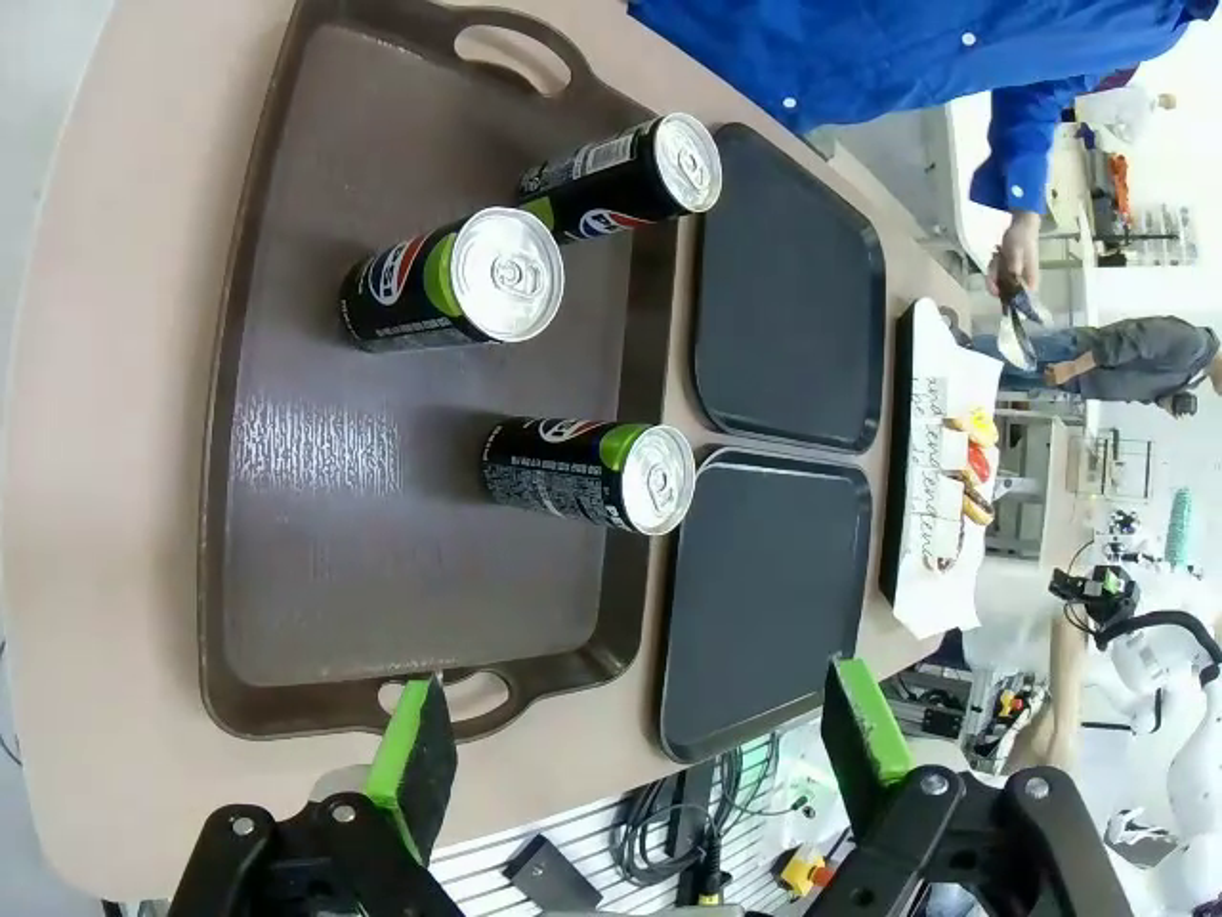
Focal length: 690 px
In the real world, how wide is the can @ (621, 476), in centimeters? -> 4.7 centimeters
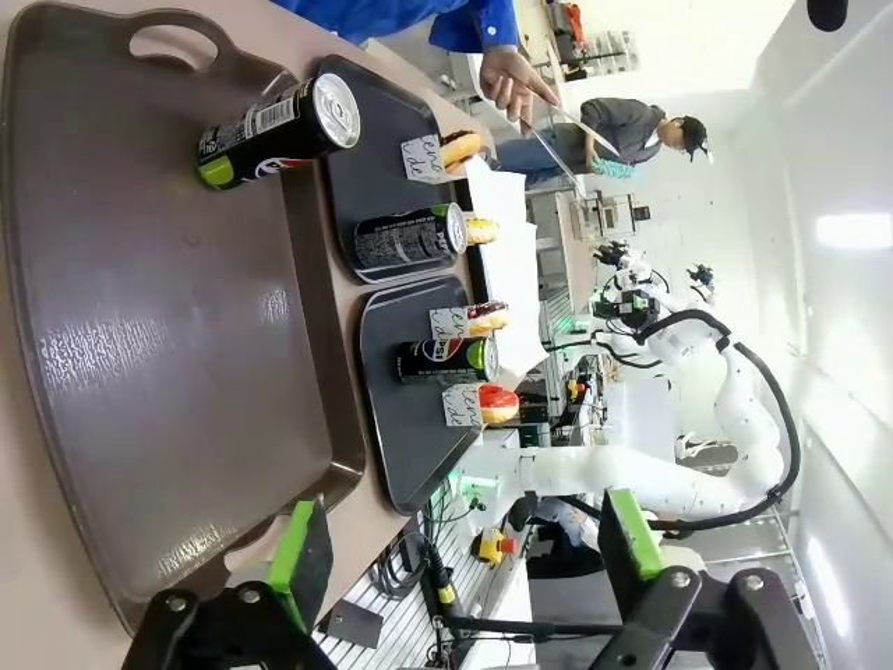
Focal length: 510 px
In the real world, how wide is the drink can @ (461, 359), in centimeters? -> 4.6 centimeters
